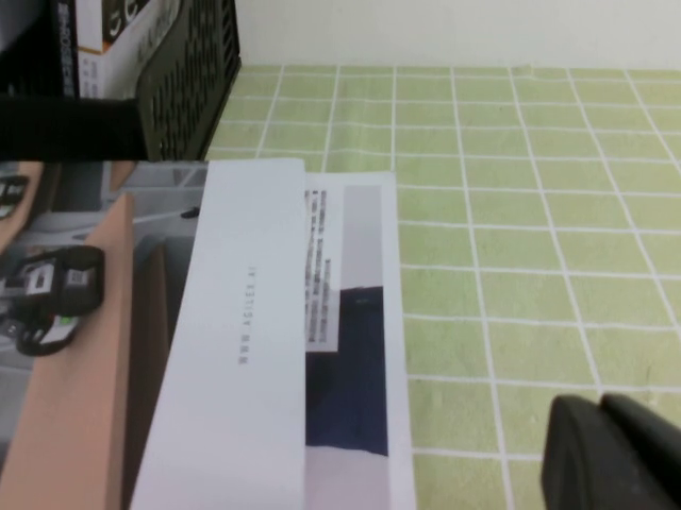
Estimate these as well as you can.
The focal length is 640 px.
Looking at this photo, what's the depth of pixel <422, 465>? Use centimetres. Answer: About 29.7 centimetres from the camera.
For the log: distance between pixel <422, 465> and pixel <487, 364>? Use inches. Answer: I'd say 2.8 inches.
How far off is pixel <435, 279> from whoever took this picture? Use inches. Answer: I'd estimate 15.1 inches.
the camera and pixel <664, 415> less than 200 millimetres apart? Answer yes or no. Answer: no
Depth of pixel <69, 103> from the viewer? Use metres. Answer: Depth: 0.330 metres.
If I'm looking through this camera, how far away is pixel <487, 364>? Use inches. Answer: Somewhere near 13.3 inches.
